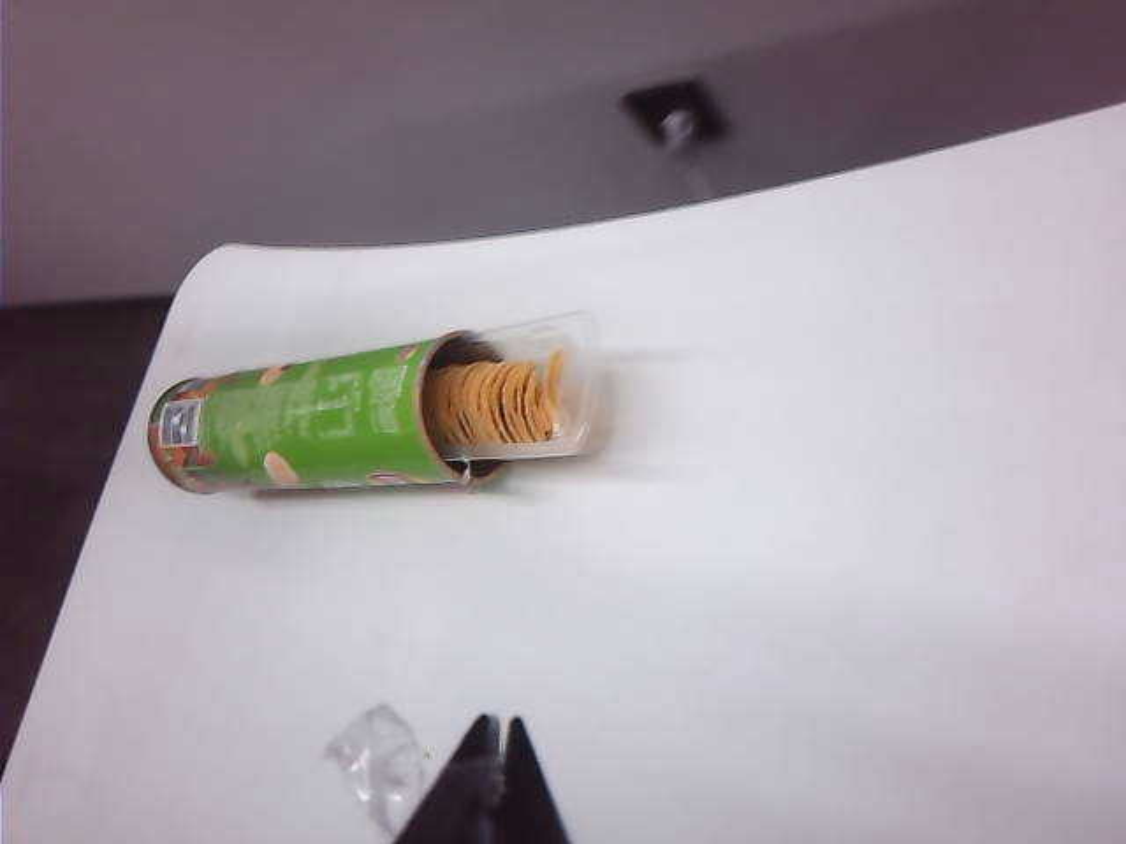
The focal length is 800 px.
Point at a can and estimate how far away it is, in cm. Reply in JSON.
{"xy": [326, 422], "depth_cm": 36.9}
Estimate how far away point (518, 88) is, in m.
0.841
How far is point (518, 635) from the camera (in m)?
0.352
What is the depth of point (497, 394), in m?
0.343
